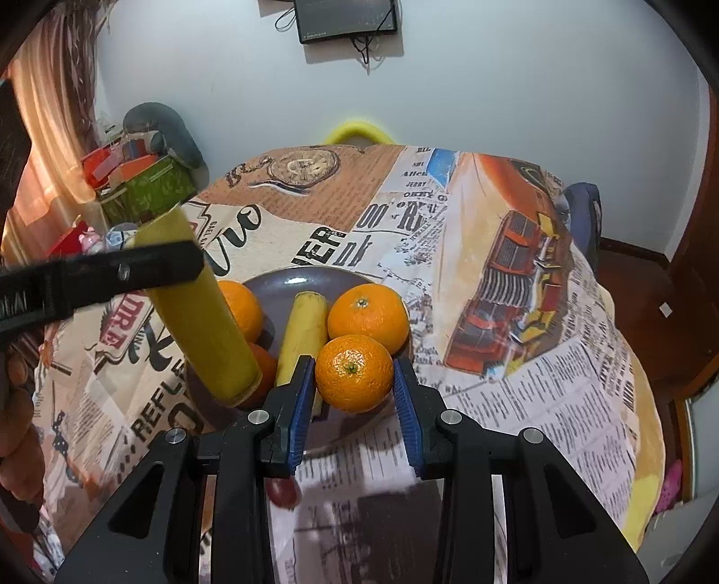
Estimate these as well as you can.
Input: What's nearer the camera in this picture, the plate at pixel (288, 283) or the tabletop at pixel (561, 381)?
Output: the tabletop
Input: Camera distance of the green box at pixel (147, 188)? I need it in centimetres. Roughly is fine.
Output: ~105 cm
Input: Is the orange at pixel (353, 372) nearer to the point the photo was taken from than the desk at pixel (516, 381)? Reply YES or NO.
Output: YES
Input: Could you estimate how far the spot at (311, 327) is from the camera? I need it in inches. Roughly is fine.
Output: ~8 in
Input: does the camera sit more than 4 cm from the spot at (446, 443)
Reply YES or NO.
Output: YES
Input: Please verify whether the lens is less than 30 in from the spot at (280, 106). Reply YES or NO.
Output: NO
